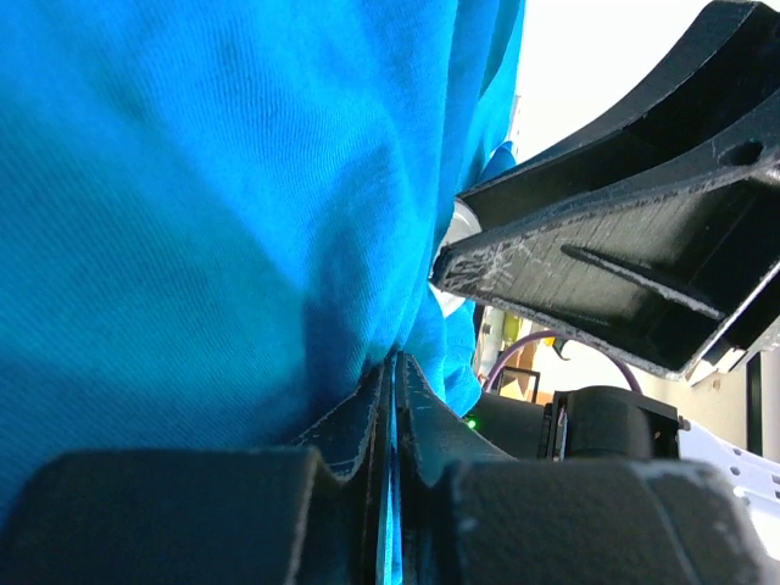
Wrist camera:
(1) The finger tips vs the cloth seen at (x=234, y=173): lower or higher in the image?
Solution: lower
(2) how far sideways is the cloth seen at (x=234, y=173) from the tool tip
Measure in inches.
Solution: left by 0.8
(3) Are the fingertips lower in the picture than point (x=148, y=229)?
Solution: yes
